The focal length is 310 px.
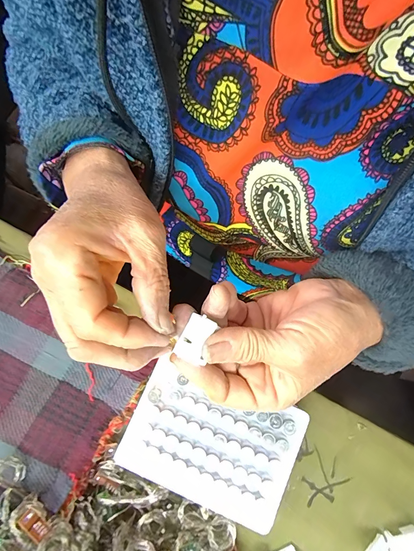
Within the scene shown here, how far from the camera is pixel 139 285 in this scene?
0.17 metres

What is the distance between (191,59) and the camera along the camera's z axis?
0.602 feet

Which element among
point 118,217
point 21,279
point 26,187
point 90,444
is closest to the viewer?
point 118,217

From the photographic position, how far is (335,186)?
8.47 inches

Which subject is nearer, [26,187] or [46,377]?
[46,377]

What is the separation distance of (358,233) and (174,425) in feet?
0.68

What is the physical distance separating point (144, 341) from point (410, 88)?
0.19 metres

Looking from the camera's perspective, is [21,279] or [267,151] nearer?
[267,151]

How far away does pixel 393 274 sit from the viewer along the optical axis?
0.20 meters

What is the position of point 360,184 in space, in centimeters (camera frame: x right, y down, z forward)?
(10.3, -6.1, 20.4)

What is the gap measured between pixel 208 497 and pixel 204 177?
9.61 inches

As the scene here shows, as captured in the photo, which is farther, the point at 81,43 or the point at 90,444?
the point at 90,444

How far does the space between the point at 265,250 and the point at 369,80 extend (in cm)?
16.6

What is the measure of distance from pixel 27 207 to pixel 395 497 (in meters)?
1.09

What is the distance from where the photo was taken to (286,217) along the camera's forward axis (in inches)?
9.86

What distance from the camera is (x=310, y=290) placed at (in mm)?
210

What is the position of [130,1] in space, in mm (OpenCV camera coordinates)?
(-36, -128, 149)

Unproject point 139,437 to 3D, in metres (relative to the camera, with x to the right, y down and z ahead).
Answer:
(-0.052, 0.128, 0.241)

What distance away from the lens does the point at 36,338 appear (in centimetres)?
27.6

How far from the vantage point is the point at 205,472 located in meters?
0.23

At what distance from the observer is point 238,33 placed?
6.77 inches

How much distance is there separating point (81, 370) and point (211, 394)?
0.14 metres

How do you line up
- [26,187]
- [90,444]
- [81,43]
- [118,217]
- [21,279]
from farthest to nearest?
[26,187], [21,279], [90,444], [81,43], [118,217]
